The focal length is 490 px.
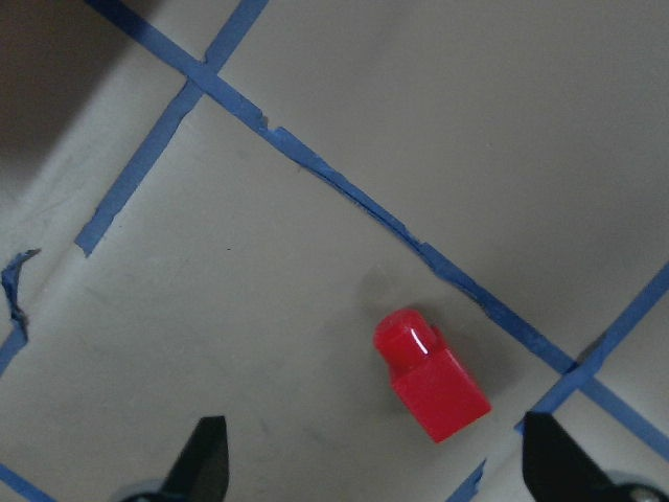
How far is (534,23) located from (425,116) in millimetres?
62

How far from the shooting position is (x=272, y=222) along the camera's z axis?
23.7cm

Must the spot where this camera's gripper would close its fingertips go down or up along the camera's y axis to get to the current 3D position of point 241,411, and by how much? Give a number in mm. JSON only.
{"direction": "down", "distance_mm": 27}

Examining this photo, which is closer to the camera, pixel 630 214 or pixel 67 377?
pixel 630 214

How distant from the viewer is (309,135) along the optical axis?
22.9 centimetres

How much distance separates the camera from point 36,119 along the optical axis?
0.230 m

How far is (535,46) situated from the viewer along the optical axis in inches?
8.66

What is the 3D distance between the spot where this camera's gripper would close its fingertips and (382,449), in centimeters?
11.1

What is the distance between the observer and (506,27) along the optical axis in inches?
8.60

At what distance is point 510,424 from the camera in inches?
10.04

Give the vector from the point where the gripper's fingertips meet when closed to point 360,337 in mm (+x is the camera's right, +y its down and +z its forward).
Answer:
(0, -14, 87)

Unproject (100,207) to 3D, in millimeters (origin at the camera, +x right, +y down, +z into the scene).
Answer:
(-115, -21, 237)

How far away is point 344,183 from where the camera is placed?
0.764 ft

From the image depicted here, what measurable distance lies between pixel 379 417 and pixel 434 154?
5.43 inches

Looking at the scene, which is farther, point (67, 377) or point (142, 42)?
point (67, 377)

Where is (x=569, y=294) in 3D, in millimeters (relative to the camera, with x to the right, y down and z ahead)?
(115, 22, 241)

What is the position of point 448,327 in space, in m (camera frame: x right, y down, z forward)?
(0.057, 0.039, 0.246)

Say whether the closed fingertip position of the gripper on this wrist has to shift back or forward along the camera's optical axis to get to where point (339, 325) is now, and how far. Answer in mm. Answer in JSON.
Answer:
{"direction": "forward", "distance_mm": 86}

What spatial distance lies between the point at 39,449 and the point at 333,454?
16.0 centimetres

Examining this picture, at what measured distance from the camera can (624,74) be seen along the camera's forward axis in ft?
0.726

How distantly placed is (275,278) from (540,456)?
14.6 cm

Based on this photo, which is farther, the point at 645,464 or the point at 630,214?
the point at 645,464

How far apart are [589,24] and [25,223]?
0.282m

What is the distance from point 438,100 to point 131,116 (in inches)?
5.67

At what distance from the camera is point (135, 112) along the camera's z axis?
228 millimetres
